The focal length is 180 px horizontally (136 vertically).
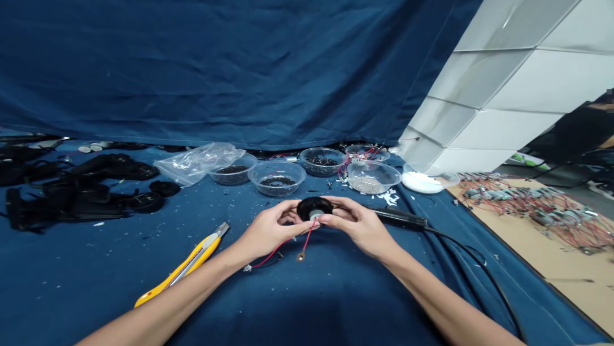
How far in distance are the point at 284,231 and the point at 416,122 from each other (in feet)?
2.083

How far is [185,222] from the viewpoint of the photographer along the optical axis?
0.343 metres

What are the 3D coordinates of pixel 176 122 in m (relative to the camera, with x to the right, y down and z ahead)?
(-0.388, -0.198, 0.534)

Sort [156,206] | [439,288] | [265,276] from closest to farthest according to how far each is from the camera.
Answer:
[439,288], [265,276], [156,206]

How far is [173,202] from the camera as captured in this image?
0.392 m

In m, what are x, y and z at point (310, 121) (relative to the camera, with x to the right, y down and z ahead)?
(0.011, -0.198, 0.539)

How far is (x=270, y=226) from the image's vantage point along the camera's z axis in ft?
0.781

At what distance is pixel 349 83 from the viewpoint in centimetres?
48.3

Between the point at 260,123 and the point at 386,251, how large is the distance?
0.522 metres

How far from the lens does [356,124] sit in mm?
591

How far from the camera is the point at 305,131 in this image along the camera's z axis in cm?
56.6

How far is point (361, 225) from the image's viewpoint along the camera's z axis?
24.1 cm

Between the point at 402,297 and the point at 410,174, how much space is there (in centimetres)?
40.7

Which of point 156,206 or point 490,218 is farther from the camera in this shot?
point 490,218

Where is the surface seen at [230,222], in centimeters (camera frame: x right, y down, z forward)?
(-15.7, 13.4, 35.0)

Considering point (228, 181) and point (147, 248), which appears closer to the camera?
point (147, 248)

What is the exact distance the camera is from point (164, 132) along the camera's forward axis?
0.569 m

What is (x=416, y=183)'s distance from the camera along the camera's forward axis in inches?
20.19

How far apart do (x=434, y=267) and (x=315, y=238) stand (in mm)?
217

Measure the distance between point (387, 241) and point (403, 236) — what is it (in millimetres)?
170

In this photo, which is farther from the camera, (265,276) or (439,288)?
(265,276)

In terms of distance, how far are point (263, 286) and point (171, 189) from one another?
35.5 centimetres

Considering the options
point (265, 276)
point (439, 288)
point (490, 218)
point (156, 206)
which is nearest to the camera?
point (439, 288)
